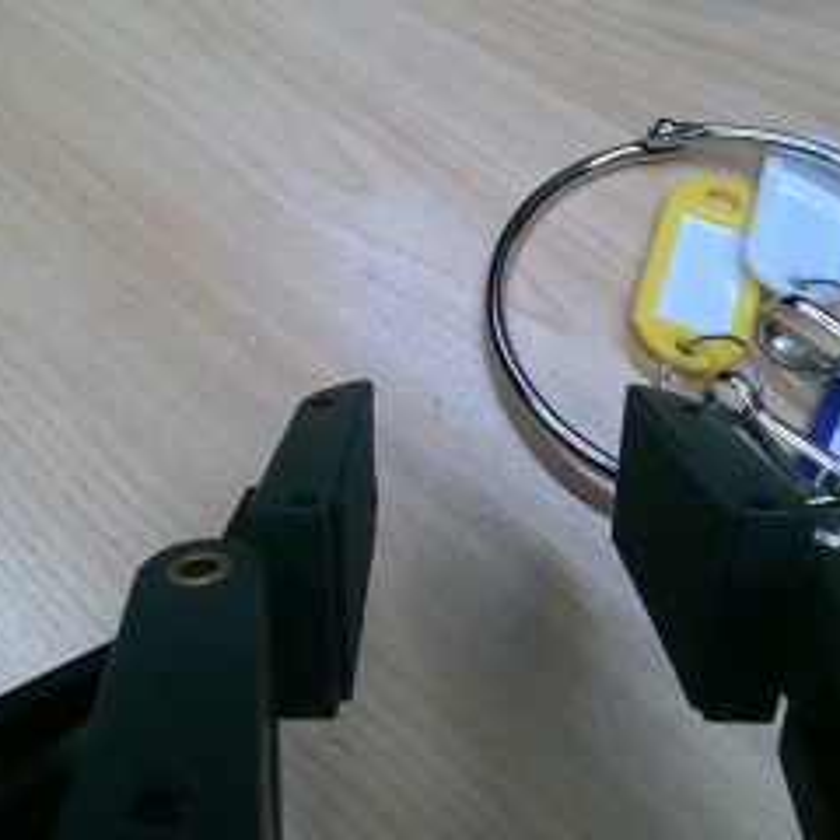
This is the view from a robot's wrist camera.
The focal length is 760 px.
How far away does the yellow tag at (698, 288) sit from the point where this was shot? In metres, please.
~0.141 m
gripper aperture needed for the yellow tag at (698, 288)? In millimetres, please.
~21 mm
